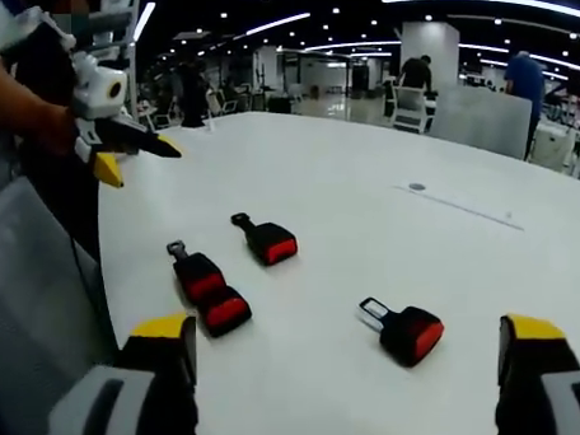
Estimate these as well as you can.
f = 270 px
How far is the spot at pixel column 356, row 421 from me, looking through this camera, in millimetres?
Looks like 162 mm.
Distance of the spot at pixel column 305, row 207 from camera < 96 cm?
Yes.
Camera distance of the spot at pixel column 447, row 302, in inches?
10.1 in.
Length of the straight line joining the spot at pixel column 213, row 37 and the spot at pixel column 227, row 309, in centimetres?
705.0 cm
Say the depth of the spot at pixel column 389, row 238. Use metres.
0.381 m.
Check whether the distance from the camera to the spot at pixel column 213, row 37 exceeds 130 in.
Yes.
